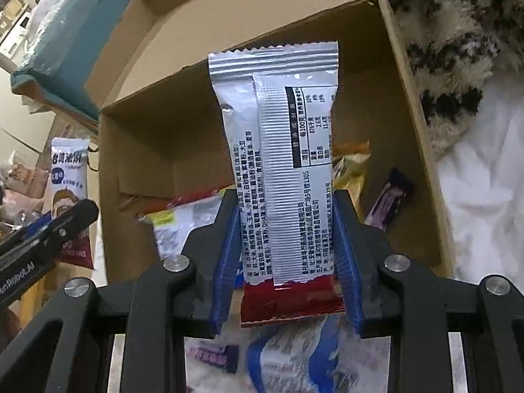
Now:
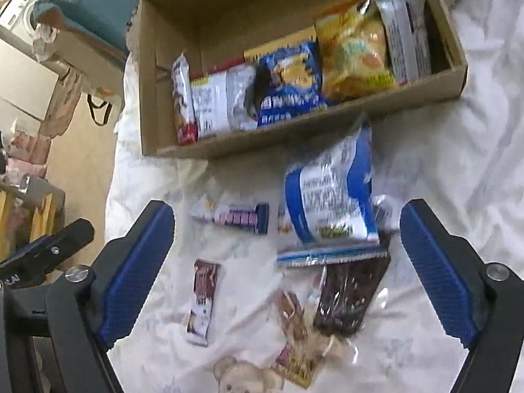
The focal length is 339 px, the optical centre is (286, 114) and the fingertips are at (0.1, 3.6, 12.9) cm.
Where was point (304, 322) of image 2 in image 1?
out of view
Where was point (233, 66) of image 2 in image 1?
[200, 198]
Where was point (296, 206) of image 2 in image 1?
[258, 378]
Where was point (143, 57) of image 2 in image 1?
[104, 186]
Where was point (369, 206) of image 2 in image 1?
[331, 384]
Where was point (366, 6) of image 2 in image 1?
[345, 162]
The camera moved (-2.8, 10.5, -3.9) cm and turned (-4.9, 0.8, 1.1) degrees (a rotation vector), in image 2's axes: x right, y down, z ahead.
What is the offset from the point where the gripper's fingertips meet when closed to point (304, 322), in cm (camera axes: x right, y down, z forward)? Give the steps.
Same point in image 1: out of view, so can't triangulate
Depth by eye ≈ 22.9 cm
Right of the camera ≈ 1.4 cm
Down from the camera ≈ 16.3 cm
From the fingertips = (right, down, depth) - fingertips = (1.4, 16.3, 22.9) - (0.1, 3.6, 12.9) = (1.3, 12.7, 10.0) cm
Between the fingers? no
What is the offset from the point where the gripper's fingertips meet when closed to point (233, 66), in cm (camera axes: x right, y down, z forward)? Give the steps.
Same point in image 1: (200, 198)
Lens distortion: small
Without the rotation = (200, 198) rotated by (4.9, -0.8, -1.1) degrees = (198, 170)
Disparity in y = 170 - 66 = 104 px
Pixels from centre = 170 - 114 = 56 px
Depth = (focal length · move down - pixels from centre · move ahead) / disparity = (339 · 10.5 - 56 · (-3.9)) / 104 = (3559.5 - (-218.4)) / 104 = 3777.9 / 104 = 36.3 cm
Right of the camera = (x - centre x) · depth / focal length = (233 - 286) · 36.3 / 339 = -5.7 cm
Down from the camera = (y - centre y) · depth / focal length = (66 - 114) · 36.3 / 339 = -5.1 cm
From the fingertips = (right, down, depth) - fingertips = (-5.7, -5.1, 36.3) - (0.1, 3.6, 12.9) = (-5.8, -8.7, 23.4) cm
Between the fingers? no
